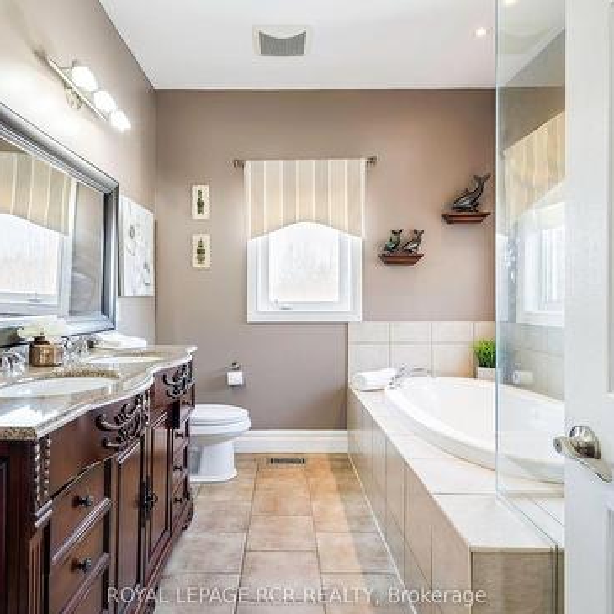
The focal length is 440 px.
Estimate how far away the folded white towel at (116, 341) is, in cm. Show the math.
Edges: (92, 339), (147, 342)
Real size ≈ 27.6 cm
Size in pixels = √((147 - 92)² + (342 - 339)²) = 55 px
Depth = focal length × real size / size in pixels = 440 × 27.6 / 55 = 220.8 cm
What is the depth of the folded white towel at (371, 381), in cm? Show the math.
Edges: (350, 382), (397, 375)
Real size ≈ 32.3 cm
Size in pixels = √((397 - 350)² + (382 - 375)²) = 48 px
Depth = focal length × real size / size in pixels = 440 × 32.3 / 48 = 296.1 cm
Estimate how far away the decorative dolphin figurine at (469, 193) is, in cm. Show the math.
Edges: (451, 210), (490, 174)
Real size ≈ 38.1 cm
Size in pixels = √((490 - 451)² + (210 - 174)²) = 53 px
Depth = focal length × real size / size in pixels = 440 × 38.1 / 53 = 316.3 cm
